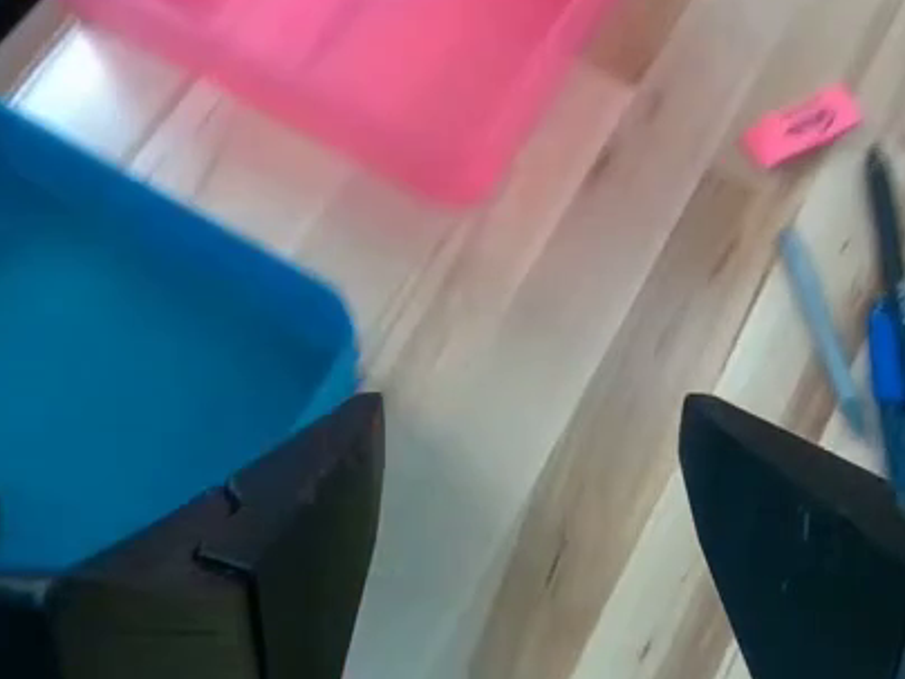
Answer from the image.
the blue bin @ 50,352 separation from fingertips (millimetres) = 264
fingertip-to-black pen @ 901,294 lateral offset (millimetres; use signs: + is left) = -159
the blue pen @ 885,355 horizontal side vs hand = right
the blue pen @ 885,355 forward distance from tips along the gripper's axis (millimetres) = 163
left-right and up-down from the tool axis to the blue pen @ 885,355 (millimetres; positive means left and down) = -148, 60
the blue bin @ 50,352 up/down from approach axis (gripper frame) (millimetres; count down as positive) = 64
